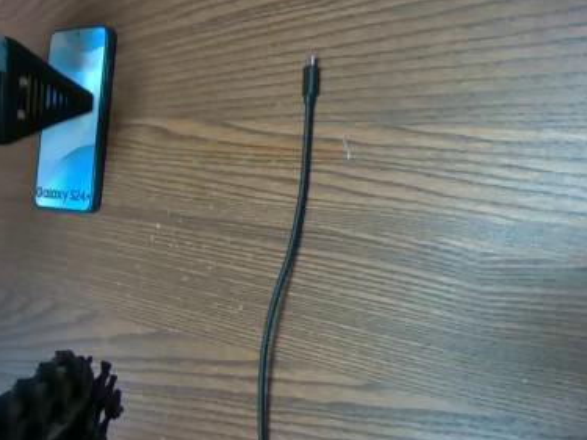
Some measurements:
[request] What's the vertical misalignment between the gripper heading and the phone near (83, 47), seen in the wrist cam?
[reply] up by 1.2 cm
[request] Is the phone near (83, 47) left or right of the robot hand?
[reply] left
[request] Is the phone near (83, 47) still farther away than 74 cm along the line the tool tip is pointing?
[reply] no
